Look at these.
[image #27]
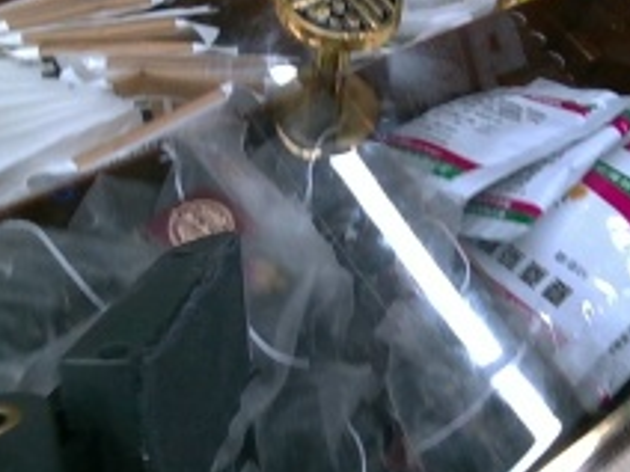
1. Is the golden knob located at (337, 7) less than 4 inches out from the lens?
Nope.
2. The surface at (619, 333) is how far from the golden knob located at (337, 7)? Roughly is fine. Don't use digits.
Five inches.
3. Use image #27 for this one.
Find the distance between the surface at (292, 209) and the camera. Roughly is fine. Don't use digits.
Seven inches.
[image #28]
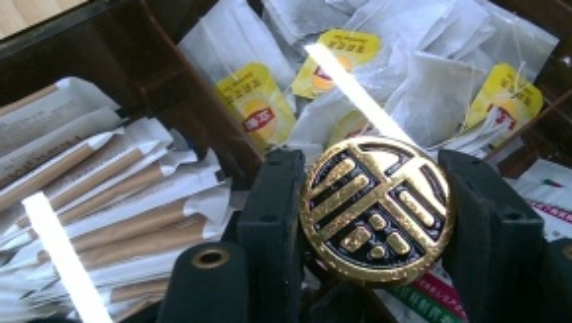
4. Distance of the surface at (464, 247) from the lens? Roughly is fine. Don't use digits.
Three inches.
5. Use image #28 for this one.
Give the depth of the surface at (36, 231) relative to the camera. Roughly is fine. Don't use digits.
Six inches.
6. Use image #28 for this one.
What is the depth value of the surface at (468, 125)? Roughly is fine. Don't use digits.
Six inches.
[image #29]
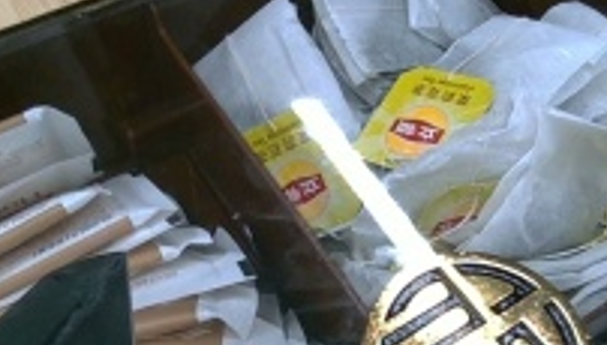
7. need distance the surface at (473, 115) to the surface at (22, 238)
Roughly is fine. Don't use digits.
Four inches.
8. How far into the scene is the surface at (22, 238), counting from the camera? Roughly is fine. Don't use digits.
Six inches.
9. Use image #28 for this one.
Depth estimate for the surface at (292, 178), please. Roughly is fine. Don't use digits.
Three inches.
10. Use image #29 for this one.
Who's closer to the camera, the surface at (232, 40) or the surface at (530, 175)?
The surface at (530, 175).
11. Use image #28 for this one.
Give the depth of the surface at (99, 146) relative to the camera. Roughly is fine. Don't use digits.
Six inches.
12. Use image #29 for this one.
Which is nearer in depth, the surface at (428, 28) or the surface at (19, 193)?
The surface at (19, 193).
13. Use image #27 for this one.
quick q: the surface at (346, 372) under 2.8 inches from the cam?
Nope.
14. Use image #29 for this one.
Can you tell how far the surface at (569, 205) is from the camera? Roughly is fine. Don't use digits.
Six inches.
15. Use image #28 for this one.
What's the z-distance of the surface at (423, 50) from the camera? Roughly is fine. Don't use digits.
Six inches.
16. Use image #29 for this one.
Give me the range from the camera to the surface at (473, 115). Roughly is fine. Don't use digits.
Six inches.
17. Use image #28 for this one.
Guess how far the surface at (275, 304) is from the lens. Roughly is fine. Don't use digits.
Three inches.
